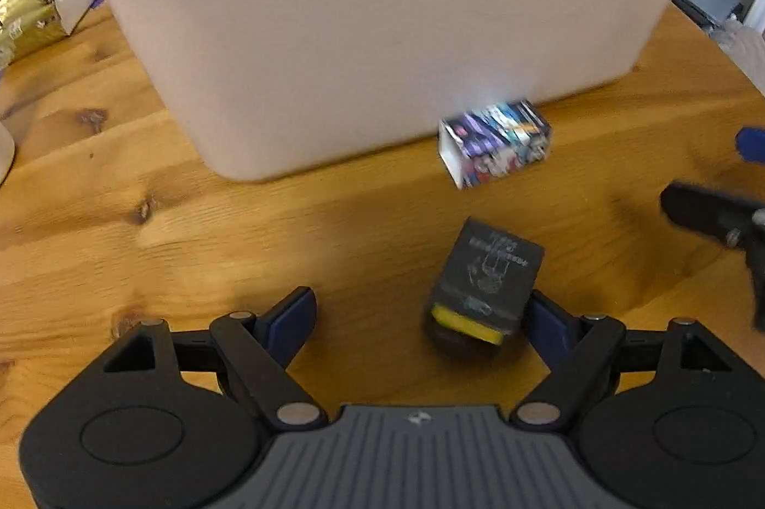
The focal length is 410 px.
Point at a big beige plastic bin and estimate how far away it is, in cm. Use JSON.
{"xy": [364, 21], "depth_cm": 12.6}
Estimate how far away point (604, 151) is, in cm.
21.6
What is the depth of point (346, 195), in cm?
19.2
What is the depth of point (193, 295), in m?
0.160
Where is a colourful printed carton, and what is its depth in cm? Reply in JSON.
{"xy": [496, 149], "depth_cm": 18.4}
